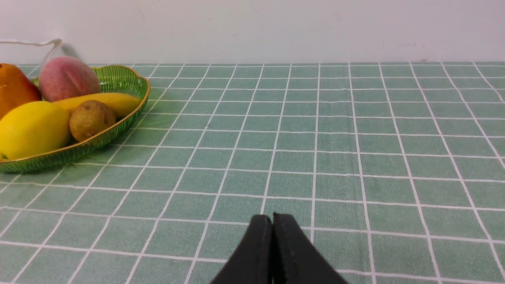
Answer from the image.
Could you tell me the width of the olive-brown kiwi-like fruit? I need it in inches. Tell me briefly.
roughly 2.0 inches

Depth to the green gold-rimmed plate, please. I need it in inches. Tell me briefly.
Depth: 21.9 inches.

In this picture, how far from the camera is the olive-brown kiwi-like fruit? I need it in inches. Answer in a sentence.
It's about 16.5 inches away.

